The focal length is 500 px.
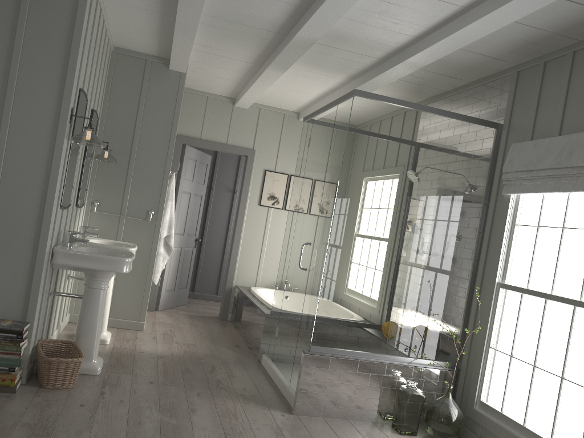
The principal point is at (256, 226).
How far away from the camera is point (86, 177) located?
4.61 meters

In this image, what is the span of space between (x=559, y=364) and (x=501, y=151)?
1.58 metres

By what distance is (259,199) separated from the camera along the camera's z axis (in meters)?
6.44

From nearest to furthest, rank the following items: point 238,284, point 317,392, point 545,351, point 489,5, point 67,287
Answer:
point 489,5, point 545,351, point 317,392, point 67,287, point 238,284

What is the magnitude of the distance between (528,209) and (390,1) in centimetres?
168

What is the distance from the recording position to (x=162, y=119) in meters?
5.14

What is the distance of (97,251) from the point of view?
13.1 feet

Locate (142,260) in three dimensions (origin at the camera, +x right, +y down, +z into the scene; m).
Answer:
(-1.17, 0.34, 5.17)

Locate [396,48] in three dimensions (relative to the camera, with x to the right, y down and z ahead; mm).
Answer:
(1062, -1350, 3820)

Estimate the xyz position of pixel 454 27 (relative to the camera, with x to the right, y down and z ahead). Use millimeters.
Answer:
(1246, -1251, 3166)

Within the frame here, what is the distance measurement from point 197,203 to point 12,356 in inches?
155

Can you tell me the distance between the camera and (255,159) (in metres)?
6.40

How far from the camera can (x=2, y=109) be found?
127 inches

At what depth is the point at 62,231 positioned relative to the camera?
12.7ft

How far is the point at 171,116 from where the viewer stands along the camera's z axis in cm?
516

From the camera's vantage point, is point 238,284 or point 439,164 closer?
point 439,164

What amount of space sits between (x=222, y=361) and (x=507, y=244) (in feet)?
8.43

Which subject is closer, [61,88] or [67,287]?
[61,88]

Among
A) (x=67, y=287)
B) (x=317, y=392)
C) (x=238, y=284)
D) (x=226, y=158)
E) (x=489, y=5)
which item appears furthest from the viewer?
(x=226, y=158)

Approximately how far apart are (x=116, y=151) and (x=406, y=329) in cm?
323

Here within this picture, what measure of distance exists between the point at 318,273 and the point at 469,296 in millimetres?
1188

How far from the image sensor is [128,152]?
5.09 m
